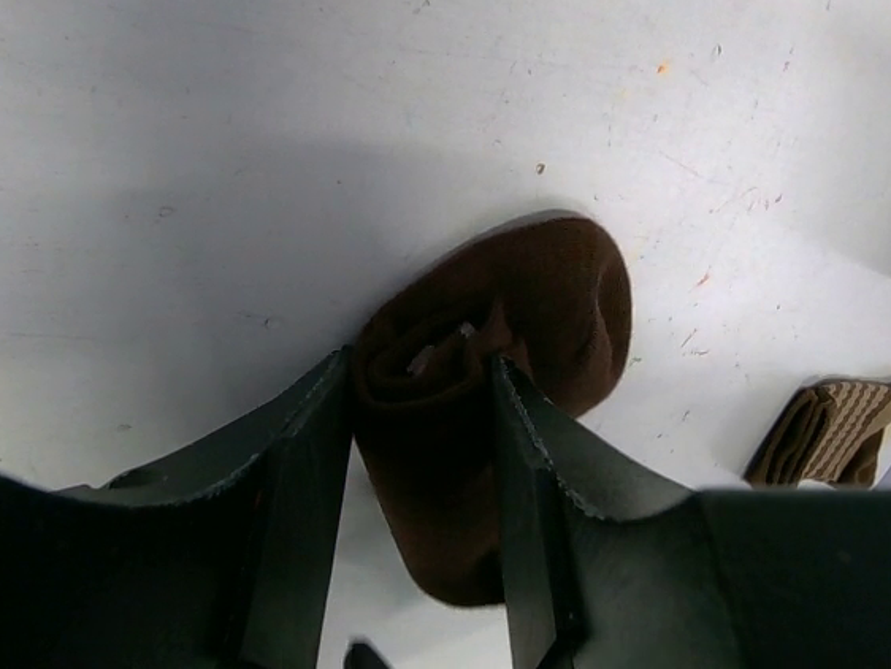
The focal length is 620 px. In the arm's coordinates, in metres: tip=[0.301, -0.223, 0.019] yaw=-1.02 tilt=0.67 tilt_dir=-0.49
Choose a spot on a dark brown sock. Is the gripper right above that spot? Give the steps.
Dark brown sock: at (536, 295)
Going straight down, the gripper lands at: (420, 366)
Gap right in the picture ≈ 0.035 m
Gap up in the picture ≈ 0.008 m
Picture right, in the arm's axes = (cos(yaw), sin(yaw)) = (cos(-1.02), sin(-1.02)) = (0.523, -0.852)
Picture up, in the arm's axes = (-sin(yaw), cos(yaw)) = (0.852, 0.523)
Move = gap right × picture right + gap up × picture up = 0.035 × (0.523, -0.852) + 0.008 × (0.852, 0.523) = (0.025, -0.026) m
New position = tip + move = (0.301, -0.223) + (0.025, -0.026) = (0.326, -0.249) m
Length of the move = √(0.025² + (-0.026)²) = 0.036 m
Lined up (within 0.02 m)? 0.036 ≥ 0.02, so no
